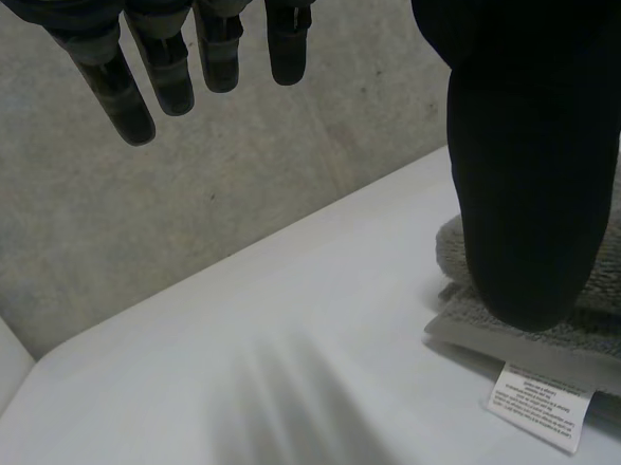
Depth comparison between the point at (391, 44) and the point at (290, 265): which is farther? point at (391, 44)
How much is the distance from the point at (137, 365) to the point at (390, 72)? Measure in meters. 0.602
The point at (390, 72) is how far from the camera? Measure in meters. 0.723
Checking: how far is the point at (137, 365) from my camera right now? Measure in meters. 0.449
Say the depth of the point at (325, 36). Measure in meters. 0.677
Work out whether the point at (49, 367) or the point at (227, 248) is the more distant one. point at (227, 248)
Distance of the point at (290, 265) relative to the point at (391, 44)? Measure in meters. 0.436
